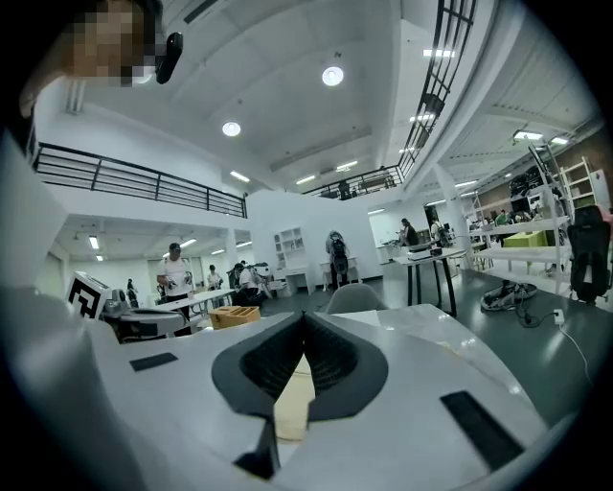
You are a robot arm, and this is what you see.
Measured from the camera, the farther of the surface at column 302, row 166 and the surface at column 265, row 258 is the surface at column 302, row 166.
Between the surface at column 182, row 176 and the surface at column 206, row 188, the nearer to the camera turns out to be the surface at column 182, row 176.
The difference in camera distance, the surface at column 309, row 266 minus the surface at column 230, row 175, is -2.21 metres.
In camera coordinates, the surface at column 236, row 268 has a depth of 3.14 metres.
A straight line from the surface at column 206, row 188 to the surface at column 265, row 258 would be 2.92 metres long.
